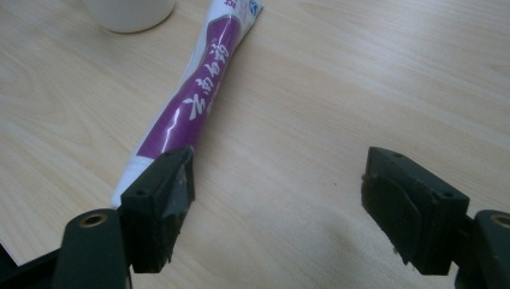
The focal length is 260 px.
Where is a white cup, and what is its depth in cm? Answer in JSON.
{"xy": [126, 16], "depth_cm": 20.2}
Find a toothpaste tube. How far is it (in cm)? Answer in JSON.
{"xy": [175, 131], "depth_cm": 12.5}
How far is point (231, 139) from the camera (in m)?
0.157
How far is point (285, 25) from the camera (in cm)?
21.0
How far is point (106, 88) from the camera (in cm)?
18.6
